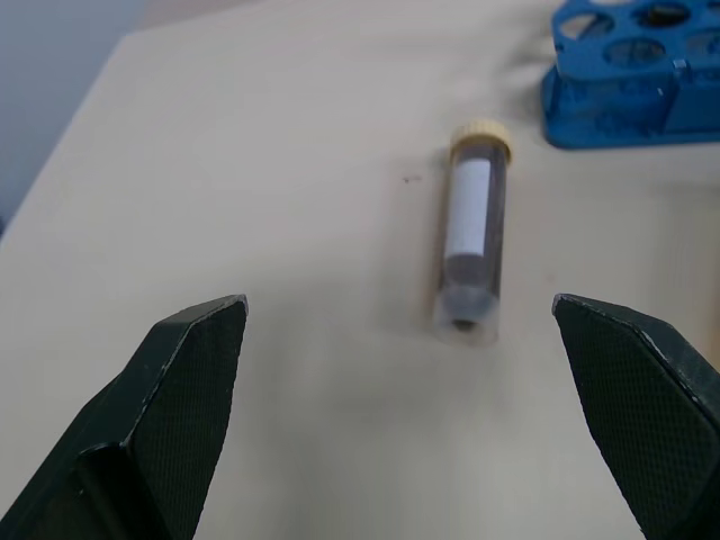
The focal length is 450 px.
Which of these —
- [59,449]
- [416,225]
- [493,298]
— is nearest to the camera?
[59,449]

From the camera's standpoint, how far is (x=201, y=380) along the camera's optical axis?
0.249 ft

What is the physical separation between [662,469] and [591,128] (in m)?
0.22

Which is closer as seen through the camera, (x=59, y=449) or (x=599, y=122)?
(x=59, y=449)

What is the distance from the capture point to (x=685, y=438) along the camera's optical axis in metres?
0.06

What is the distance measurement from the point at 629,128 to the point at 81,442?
0.885 ft

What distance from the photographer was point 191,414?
0.07 m

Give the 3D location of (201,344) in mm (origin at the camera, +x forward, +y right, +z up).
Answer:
(77, -27, -13)

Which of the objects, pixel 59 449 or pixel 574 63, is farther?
pixel 574 63

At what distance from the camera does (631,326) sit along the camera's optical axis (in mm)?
74

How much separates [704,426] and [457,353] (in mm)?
124

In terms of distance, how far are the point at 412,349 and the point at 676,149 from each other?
0.17 metres

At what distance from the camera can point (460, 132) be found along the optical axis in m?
0.23

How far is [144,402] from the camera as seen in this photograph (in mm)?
60

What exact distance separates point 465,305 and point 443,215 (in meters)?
0.07

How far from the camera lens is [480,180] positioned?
0.675ft

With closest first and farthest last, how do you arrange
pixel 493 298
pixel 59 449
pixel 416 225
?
pixel 59 449, pixel 493 298, pixel 416 225

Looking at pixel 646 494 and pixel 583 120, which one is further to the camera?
pixel 583 120

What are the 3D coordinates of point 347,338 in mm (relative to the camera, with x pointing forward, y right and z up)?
(196, -6, -29)

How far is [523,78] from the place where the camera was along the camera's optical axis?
283 millimetres

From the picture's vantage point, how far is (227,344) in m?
0.09

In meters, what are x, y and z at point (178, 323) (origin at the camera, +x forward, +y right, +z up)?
(0.075, -0.031, -0.009)
